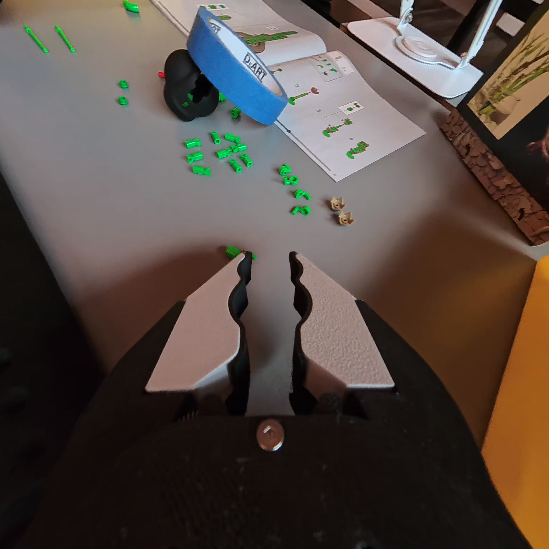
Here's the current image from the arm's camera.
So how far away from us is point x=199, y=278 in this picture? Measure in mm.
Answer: About 164 millimeters.
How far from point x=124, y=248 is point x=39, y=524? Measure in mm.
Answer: About 152 millimeters.
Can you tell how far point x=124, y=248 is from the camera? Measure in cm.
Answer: About 16.4 centimeters.
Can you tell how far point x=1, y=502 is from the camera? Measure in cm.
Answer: About 9.0 centimeters.
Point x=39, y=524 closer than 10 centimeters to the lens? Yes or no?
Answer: Yes.
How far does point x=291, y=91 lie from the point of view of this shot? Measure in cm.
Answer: About 28.0 centimeters.
